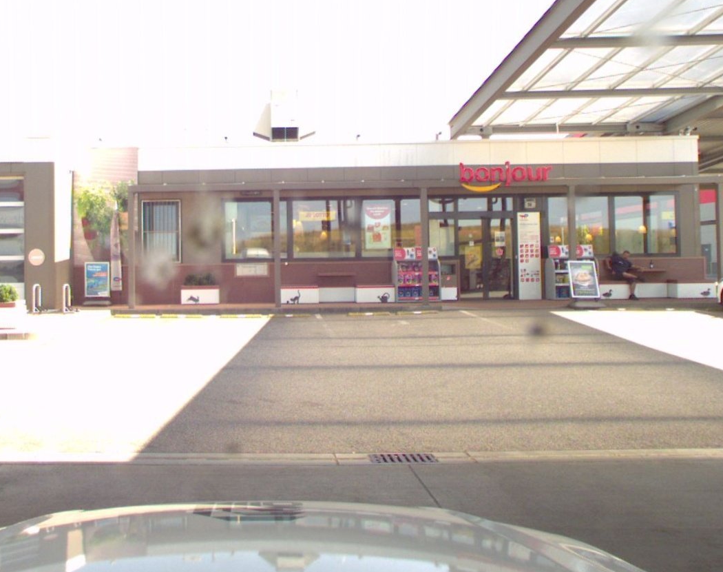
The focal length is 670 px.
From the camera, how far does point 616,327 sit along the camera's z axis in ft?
45.4

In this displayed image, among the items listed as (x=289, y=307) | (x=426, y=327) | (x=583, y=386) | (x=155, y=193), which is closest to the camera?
(x=583, y=386)

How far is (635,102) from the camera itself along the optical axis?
19.6 metres

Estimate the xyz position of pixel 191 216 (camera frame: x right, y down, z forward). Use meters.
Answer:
(-4.76, -1.87, 17.83)

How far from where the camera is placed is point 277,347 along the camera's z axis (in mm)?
10783

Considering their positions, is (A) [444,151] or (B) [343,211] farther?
(B) [343,211]

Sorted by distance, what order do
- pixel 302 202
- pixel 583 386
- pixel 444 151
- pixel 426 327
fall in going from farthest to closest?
pixel 302 202, pixel 444 151, pixel 426 327, pixel 583 386

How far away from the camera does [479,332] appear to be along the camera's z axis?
42.0ft

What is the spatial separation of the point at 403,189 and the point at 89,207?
8.70 metres

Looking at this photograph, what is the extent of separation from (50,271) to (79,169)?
10.7 ft

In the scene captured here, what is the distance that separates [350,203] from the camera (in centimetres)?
2233

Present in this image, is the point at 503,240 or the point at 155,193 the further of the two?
the point at 503,240

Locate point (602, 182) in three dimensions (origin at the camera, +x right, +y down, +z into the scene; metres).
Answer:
(5.76, -2.58, 17.85)

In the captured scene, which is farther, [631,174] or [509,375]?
[631,174]

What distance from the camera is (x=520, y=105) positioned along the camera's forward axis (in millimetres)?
19294

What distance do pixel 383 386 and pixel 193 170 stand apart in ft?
38.9

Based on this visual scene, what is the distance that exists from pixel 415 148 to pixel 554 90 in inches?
151

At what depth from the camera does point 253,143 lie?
708 inches

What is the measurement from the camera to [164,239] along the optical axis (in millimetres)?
17774

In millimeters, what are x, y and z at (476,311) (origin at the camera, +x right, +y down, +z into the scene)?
(2530, 560, 16565)

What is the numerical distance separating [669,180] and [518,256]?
3916 millimetres

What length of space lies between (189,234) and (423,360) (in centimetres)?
1010

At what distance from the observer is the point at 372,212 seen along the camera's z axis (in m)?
18.9
